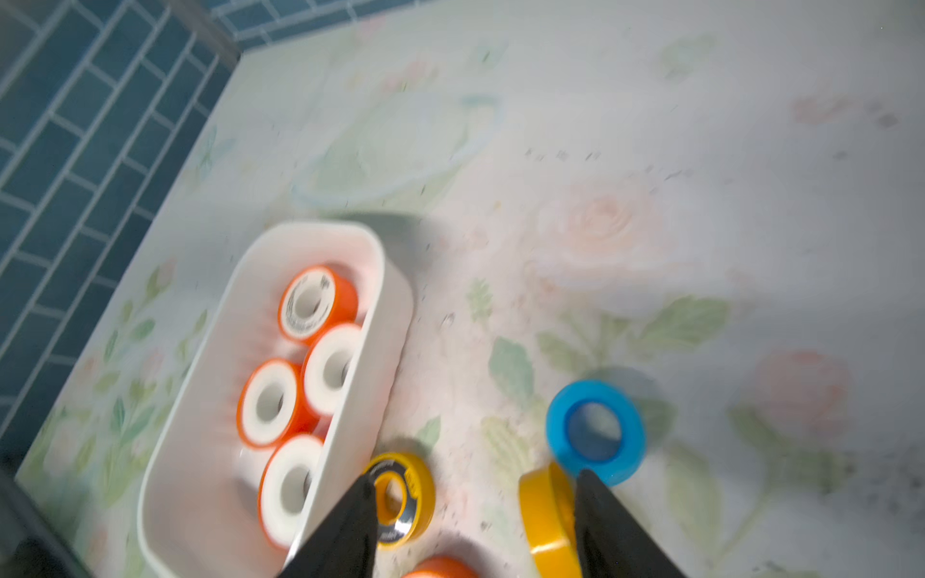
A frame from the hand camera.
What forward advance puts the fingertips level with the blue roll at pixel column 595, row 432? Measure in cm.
About 9.0 centimetres along the axis.
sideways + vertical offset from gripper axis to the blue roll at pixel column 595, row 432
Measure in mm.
Move 82 millimetres right and 78 millimetres down.
